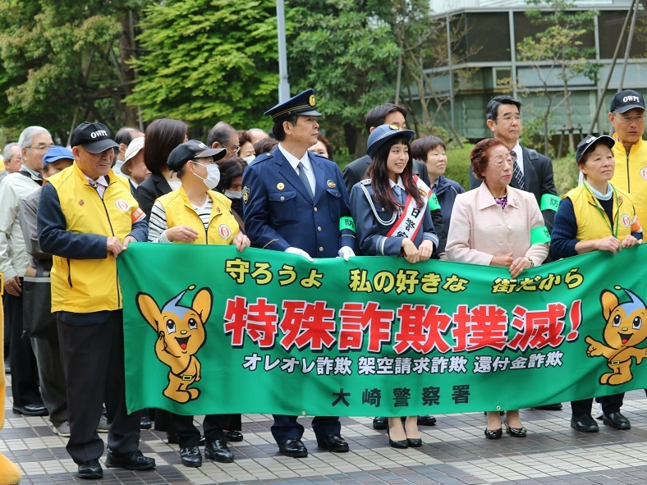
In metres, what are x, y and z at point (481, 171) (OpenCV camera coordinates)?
(1.13, -0.51, 6.94)

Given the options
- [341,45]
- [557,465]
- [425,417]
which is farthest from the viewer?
[341,45]

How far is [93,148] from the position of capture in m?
6.03

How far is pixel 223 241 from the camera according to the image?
6470 millimetres

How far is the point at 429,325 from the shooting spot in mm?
6581

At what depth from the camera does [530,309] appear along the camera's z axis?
21.9ft

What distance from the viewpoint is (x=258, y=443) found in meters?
6.90

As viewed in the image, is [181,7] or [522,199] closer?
[522,199]

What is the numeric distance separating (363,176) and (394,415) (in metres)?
2.21

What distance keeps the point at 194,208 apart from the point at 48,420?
2.70 m

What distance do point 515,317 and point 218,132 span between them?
3.36 m

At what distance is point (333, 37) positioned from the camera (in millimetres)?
24813

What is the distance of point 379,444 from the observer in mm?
6768

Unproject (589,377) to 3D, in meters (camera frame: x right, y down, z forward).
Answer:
(1.87, 0.95, 6.81)

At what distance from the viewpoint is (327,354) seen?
6.46m

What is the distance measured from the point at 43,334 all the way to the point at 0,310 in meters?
1.36

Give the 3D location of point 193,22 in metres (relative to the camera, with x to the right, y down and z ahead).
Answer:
(-3.50, -5.91, 26.16)

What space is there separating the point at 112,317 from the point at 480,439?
2.68 m

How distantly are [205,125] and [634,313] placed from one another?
20634 mm

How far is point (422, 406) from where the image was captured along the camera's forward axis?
6.57 meters

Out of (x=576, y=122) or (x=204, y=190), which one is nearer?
(x=204, y=190)

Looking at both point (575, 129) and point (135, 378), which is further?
point (575, 129)

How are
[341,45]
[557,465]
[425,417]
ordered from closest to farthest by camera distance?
1. [557,465]
2. [425,417]
3. [341,45]
